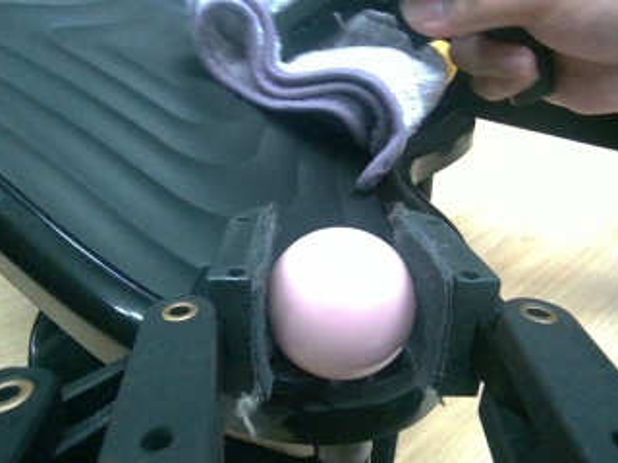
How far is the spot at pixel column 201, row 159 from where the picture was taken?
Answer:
166mm
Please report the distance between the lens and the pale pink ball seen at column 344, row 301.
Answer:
85mm
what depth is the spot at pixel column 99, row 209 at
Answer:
130mm
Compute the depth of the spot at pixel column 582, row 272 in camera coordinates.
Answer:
299mm
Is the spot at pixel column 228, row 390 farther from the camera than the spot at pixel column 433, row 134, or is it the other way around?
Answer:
The spot at pixel column 433, row 134
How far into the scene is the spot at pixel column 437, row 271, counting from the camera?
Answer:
84mm
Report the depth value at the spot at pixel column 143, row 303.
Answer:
92mm
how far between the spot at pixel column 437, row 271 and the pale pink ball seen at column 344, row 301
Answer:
19mm
